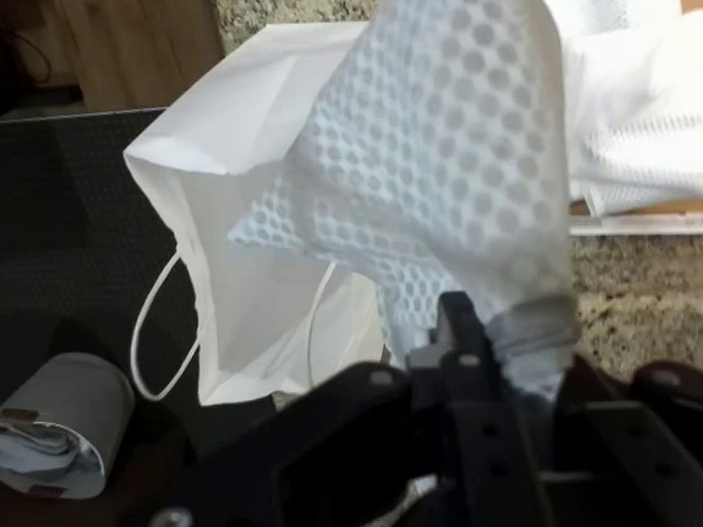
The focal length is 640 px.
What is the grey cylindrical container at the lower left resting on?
A dark surface
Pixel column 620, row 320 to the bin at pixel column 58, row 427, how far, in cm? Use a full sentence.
As the crow flies, pixel column 620, row 320 to the bin at pixel column 58, row 427 is 171.7 cm.
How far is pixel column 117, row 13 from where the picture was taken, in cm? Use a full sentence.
From where the picture was taken, pixel column 117, row 13 is about 156.6 cm away.
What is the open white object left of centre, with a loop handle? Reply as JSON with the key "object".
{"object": "white paper bag"}
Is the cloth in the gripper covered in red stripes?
No, it is a pale cloth with a pattern of grey dots.
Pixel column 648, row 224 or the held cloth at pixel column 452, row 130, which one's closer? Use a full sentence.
Comparing how far the held cloth at pixel column 452, row 130 and pixel column 648, row 224 are from the camera, the nearer is the held cloth at pixel column 452, row 130.
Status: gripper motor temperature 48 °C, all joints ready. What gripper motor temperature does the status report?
48 °C
